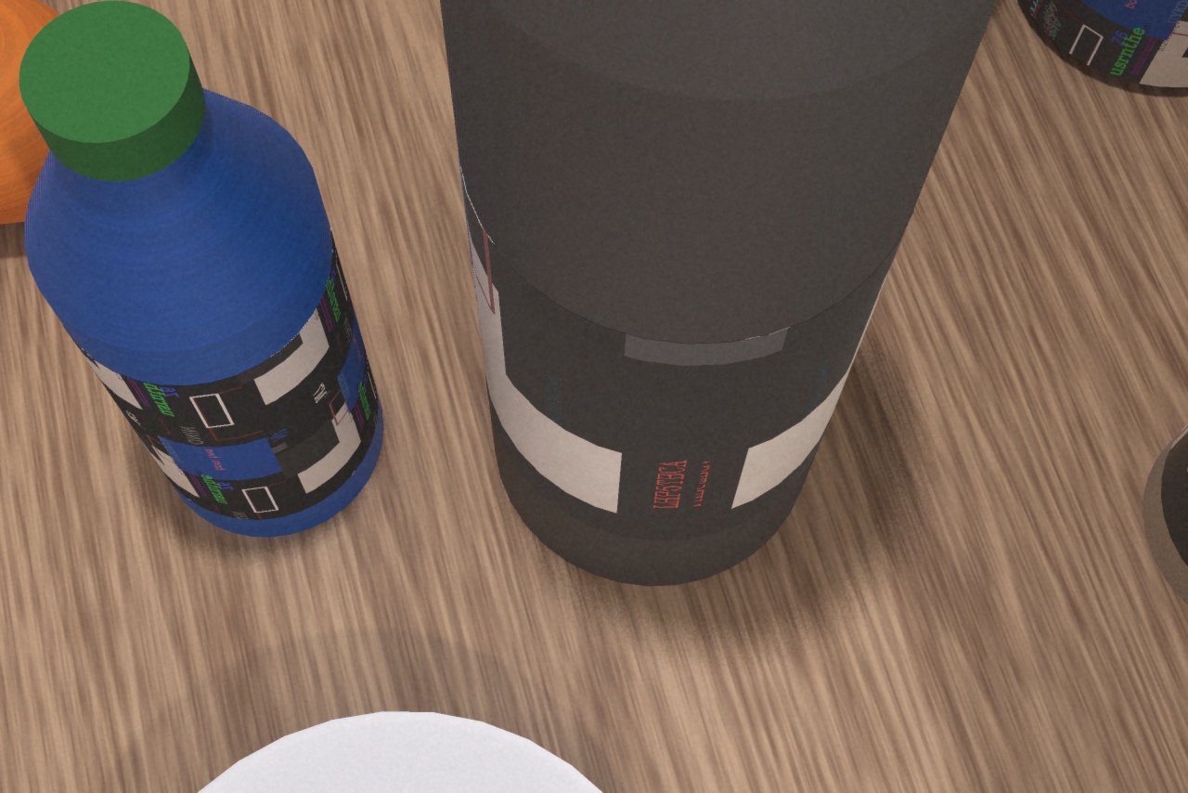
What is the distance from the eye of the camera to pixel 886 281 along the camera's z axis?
46.3 cm

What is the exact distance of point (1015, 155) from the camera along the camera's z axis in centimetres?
48.0

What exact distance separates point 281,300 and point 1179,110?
0.986 feet

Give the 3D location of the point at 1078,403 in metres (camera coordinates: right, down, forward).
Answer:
(0.136, 0.002, 0.448)

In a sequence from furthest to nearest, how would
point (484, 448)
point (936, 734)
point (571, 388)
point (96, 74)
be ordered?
1. point (484, 448)
2. point (936, 734)
3. point (571, 388)
4. point (96, 74)

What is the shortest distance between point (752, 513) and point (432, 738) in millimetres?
97

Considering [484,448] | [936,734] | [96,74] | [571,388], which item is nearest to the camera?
[96,74]

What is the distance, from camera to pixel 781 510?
0.410 meters

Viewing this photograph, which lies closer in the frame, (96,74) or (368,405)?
(96,74)

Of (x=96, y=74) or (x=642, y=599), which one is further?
(x=642, y=599)

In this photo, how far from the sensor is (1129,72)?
480 millimetres

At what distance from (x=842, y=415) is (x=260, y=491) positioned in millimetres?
162

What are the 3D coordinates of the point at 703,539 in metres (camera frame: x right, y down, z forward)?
(0.027, 0.035, 0.393)

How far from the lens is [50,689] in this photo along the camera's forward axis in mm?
413

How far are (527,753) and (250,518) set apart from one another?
95 millimetres

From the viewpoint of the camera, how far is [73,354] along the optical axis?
450 millimetres

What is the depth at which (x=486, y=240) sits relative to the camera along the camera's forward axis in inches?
11.58

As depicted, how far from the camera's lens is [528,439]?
365 mm

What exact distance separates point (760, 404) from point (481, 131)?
0.296 feet

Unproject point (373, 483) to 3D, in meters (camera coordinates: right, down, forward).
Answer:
(-0.060, 0.024, 0.436)

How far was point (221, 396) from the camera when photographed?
0.342m

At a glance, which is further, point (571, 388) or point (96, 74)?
point (571, 388)

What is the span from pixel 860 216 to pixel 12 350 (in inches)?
11.21
